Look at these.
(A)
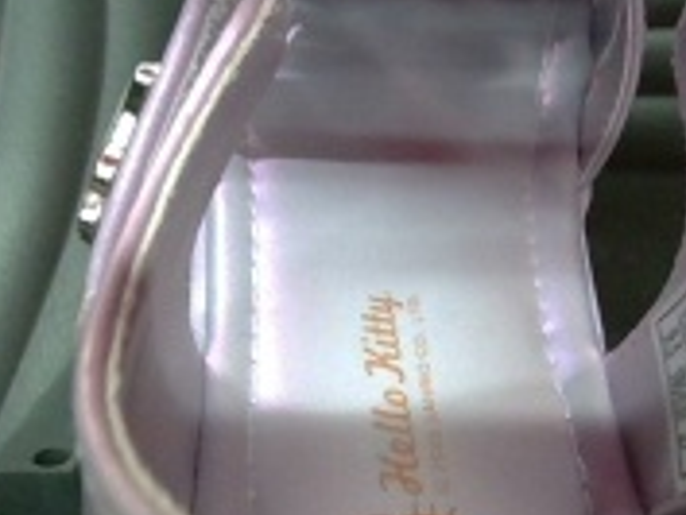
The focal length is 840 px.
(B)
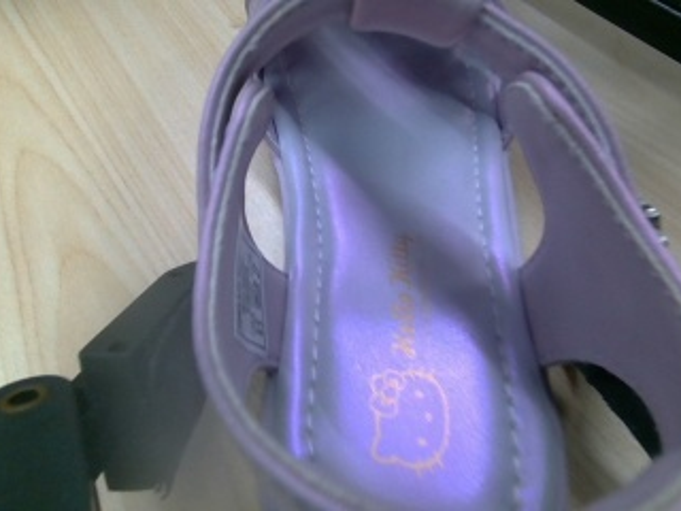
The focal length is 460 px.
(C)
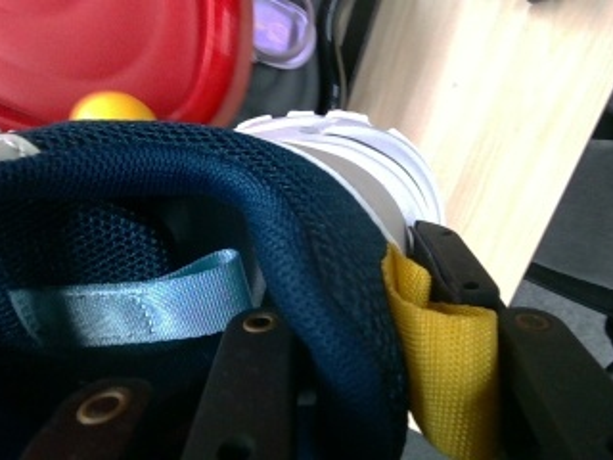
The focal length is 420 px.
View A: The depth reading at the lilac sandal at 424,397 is 9.5 centimetres.
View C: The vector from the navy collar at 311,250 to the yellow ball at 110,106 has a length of 12.5 centimetres.
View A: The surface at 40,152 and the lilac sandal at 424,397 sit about 9.2 centimetres from each other.
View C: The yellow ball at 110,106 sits 16.2 centimetres from the camera.
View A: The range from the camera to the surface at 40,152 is 15.2 centimetres.
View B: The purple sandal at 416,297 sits 8.8 centimetres from the camera.
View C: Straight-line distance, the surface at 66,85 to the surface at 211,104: 6.2 centimetres.
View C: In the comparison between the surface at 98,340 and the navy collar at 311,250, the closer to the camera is the navy collar at 311,250.
